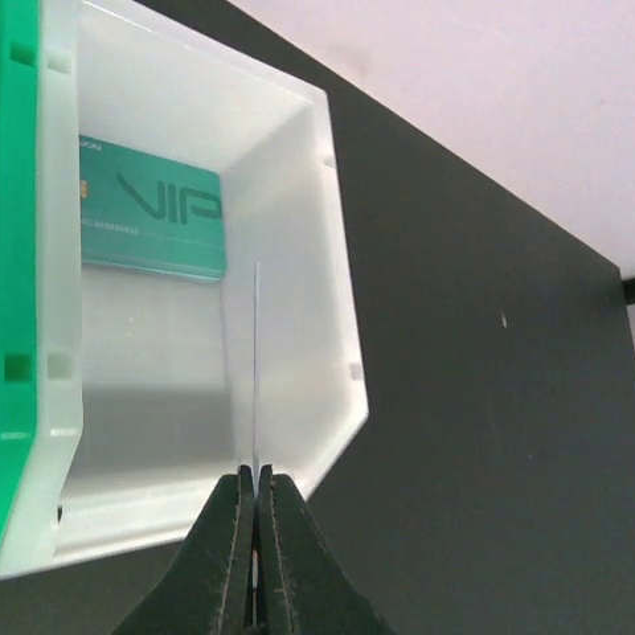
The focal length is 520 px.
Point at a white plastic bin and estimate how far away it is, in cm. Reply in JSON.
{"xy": [159, 404], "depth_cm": 22.8}
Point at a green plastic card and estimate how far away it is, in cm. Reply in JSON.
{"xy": [150, 208], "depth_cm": 23.8}
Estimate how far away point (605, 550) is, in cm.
45.3
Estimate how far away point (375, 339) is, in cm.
32.9
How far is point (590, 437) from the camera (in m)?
0.488
